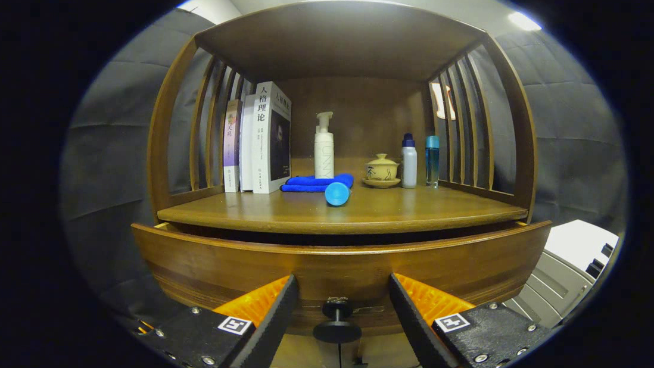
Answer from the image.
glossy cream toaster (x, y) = not in frame
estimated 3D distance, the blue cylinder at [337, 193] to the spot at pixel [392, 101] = 0.418 m
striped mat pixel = not in frame
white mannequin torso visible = nope
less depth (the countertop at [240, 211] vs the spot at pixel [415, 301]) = the spot at pixel [415, 301]
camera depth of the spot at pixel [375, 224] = 0.175 m
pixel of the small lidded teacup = [382, 171]
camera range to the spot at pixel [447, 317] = 0.055 m
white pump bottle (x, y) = [324, 147]
